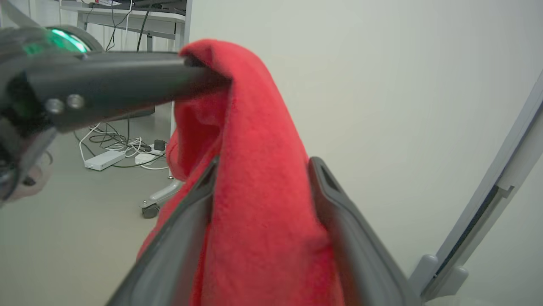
- Which of the power strip near [104, 160] and the spot at pixel [363, 162] is at the greater distance from the camera?
A) the power strip near [104, 160]
B) the spot at pixel [363, 162]
- A
- For this image, determine the depth of the spot at pixel [380, 90].
A) 53 centimetres
B) 30 centimetres
C) 17 centimetres
- A
- Estimate how far from the lens the spot at pixel [314, 152] is.
A) 64 centimetres
B) 104 centimetres
- A
